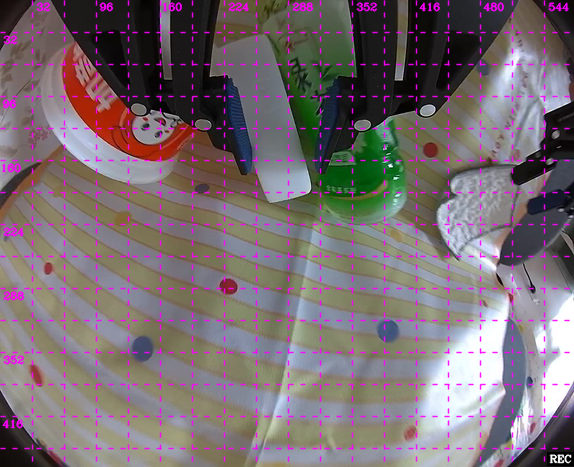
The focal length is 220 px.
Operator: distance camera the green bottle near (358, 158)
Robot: Its depth is about 121 millimeters.
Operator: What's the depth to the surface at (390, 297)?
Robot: Looks like 127 millimeters.
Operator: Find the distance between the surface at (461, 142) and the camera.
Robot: I'd say 144 millimeters.
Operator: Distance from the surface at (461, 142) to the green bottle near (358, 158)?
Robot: They're about 125 millimeters apart.
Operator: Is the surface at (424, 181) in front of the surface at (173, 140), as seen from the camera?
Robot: nope
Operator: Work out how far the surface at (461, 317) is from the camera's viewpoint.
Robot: The depth is 124 millimeters.
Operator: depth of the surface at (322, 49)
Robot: 86 millimeters.
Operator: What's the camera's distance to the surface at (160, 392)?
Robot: Close to 71 millimeters.
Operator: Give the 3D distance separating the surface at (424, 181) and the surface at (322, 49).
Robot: I'd say 157 millimeters.
